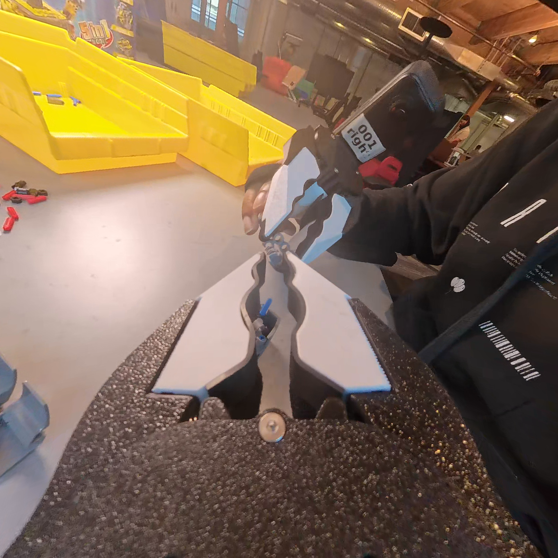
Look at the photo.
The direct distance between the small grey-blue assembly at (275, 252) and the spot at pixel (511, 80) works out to 7476mm.
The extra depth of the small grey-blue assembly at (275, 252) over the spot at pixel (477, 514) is 108mm.
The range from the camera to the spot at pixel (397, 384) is 65mm.
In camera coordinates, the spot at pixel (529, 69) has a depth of 4460mm.
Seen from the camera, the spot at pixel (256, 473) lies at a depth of 45mm.
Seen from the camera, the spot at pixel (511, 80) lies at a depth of 4604mm.
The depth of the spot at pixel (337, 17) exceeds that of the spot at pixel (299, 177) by 3999mm.
